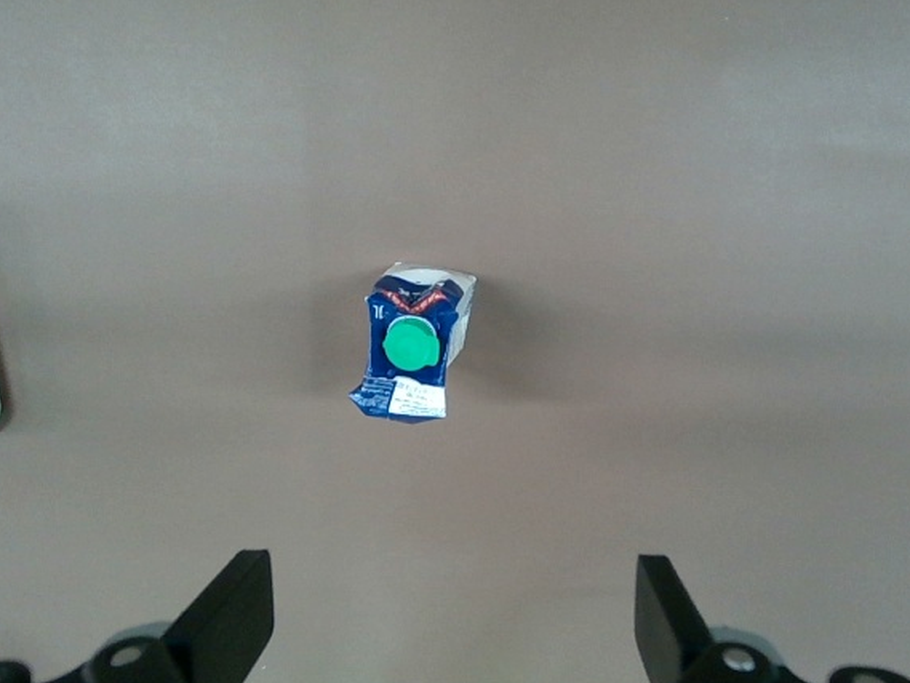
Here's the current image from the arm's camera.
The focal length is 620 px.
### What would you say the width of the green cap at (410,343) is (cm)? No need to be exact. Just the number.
3

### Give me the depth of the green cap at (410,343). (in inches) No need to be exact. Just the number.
15

